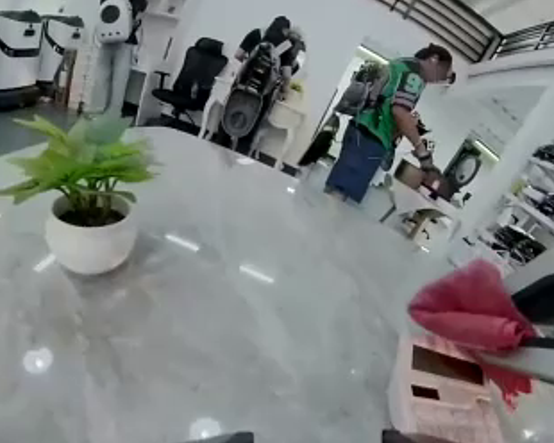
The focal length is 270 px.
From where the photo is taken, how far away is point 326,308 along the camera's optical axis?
243 mm

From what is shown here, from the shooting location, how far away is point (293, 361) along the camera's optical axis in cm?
17.2

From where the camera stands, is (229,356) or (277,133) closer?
(229,356)

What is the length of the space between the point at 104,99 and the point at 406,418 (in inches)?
146.72

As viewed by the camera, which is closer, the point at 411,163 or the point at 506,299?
the point at 506,299

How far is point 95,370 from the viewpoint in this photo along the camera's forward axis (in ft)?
0.394

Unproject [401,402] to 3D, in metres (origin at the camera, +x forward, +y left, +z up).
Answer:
(0.141, -0.083, -0.119)

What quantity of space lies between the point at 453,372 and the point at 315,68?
348.9 centimetres

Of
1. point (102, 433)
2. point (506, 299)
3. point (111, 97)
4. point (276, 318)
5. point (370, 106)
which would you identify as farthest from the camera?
point (111, 97)

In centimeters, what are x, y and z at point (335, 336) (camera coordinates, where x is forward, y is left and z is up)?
(21.1, -4.9, -9.7)

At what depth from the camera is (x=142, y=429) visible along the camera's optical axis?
0.101m

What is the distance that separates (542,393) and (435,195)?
1874mm

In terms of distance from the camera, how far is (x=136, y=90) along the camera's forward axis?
319.1 centimetres

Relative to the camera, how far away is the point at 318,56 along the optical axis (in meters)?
3.033

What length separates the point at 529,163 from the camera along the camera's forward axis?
6.498 ft

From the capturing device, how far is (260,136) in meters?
3.164

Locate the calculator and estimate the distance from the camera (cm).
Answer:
[449, 397], 14.9 cm

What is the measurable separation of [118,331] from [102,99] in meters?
3.590
